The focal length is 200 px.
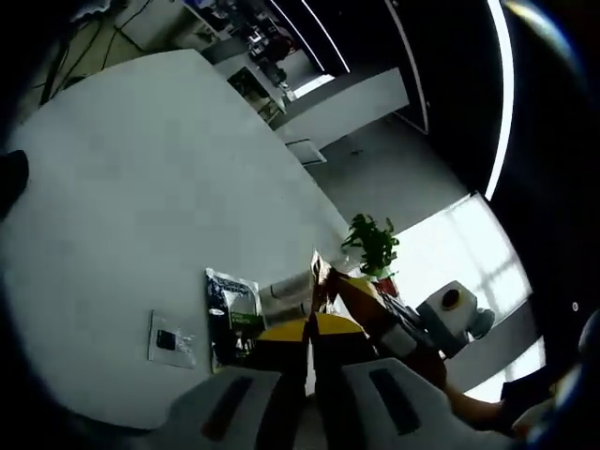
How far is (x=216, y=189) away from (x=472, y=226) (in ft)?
9.777

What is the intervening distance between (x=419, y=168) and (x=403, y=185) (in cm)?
44.1

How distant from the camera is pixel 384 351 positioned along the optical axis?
0.473 ft

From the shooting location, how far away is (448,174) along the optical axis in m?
2.436

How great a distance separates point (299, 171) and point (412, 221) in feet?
6.799

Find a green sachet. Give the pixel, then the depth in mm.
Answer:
[230, 314], 262 mm

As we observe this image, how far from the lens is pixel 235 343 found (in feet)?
0.788

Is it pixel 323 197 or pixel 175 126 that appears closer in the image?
pixel 175 126

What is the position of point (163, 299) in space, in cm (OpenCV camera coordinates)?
(-17.2, 9.2, 18.4)

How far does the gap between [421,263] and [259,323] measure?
8.337 feet

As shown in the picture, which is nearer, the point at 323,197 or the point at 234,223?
the point at 234,223

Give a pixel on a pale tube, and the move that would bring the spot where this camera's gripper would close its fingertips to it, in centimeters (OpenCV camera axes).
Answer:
(286,292), offset (-2.9, 7.0, 20.7)

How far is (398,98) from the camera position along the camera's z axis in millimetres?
2485

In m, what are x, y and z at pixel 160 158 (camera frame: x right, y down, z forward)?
(-0.251, -0.114, 0.266)

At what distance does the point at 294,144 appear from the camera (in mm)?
1245

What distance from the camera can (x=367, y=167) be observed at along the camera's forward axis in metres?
3.183

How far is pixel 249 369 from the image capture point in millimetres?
57

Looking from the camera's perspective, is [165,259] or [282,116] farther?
[282,116]

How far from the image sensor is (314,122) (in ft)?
8.812
